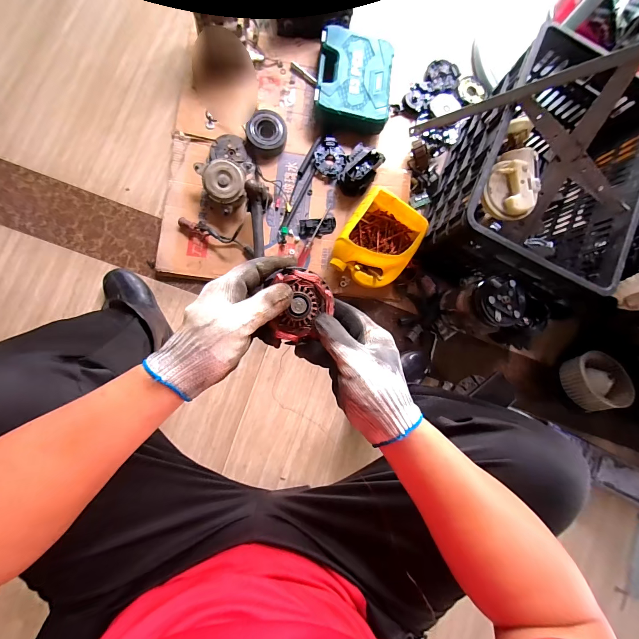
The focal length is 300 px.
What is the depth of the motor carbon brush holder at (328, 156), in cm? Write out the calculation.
Opposite edges: (330, 136), (330, 180)
Physical size parallel to the image plane ≈ 11.8 cm
Size in pixels = 180 - 136 = 44 px
Distance from the camera = focal length × physical size / size in pixels = 300 × 11.8 / 44 = 80.5 cm
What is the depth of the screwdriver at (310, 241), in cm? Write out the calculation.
Opposite edges: (327, 208), (302, 268)
Physical size parallel to the image plane ≈ 17.1 cm
Size in pixels = √((327 - 302)² + (268 - 208)²) = 65 px
Distance from the camera = focal length × physical size / size in pixels = 300 × 17.1 / 65 = 78.9 cm
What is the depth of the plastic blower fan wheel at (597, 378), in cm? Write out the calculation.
Opposite edges: (559, 381), (632, 381)
Physical size parallel to the image plane ≈ 18.9 cm
Size in pixels = 632 - 559 = 73 px
Distance from the camera = focal length × physical size / size in pixels = 300 × 18.9 / 73 = 77.7 cm
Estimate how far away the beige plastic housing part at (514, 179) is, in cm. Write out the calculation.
Opposite edges: (514, 149), (514, 220)
Physical size parallel to the image plane ≈ 14.9 cm
Size in pixels = 220 - 149 = 71 px
Distance from the camera = focal length × physical size / size in pixels = 300 × 14.9 / 71 = 63.0 cm
